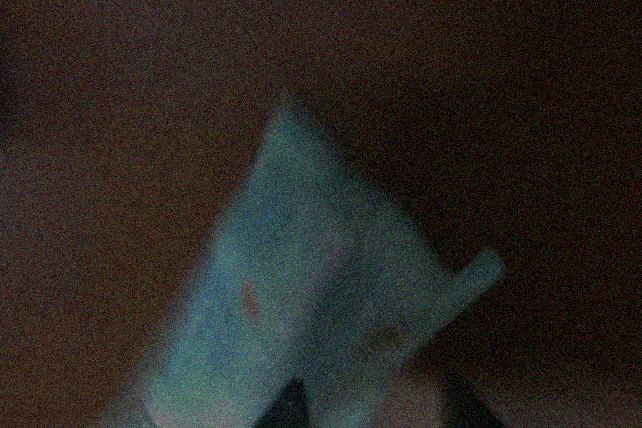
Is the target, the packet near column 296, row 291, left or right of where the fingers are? For the packet near column 296, row 291, it's left.
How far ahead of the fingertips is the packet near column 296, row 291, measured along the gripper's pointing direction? It's 0.046 m.
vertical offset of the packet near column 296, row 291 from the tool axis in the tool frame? Around 0.003 m up, I think.
